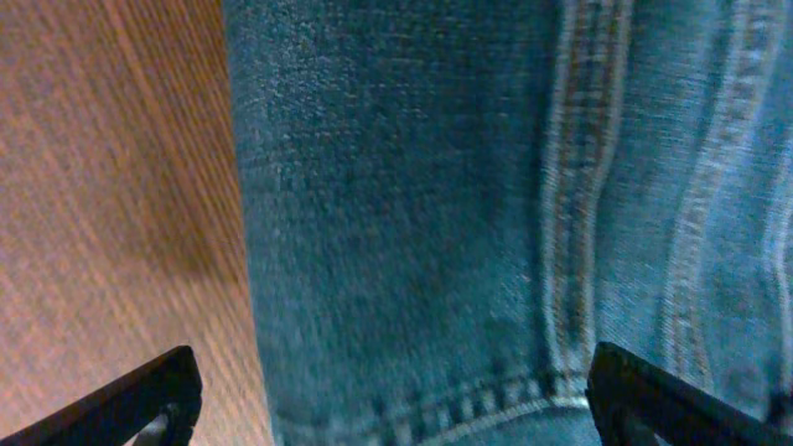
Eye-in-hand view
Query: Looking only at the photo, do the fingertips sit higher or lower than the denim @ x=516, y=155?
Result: In the photo, the fingertips appear lower than the denim @ x=516, y=155.
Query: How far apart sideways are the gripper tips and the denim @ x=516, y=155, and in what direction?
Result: Roughly 1.2in to the right.
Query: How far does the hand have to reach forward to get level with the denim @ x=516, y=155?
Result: 1.0in forward.
